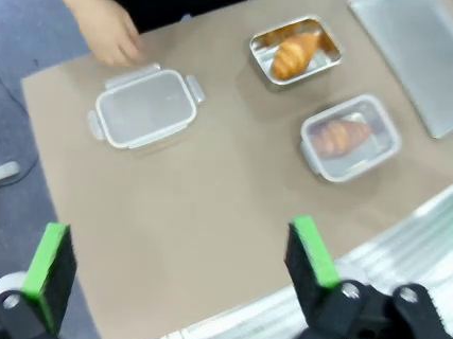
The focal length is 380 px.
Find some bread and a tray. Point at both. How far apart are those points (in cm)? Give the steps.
Bread: pixel (295, 53), depth ≈ 76.6 cm
Tray: pixel (264, 43), depth ≈ 81.1 cm
Offset across the image ≈ 6.2 cm
Depth offset = 81.1 - 76.6 = 4.5 cm
Distance = √(offset across the image² + depth offset²) = √(6.2² + 4.5²) = 7.7 cm
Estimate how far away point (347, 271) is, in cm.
76.7
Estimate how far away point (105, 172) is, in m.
0.723
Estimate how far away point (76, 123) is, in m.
0.761
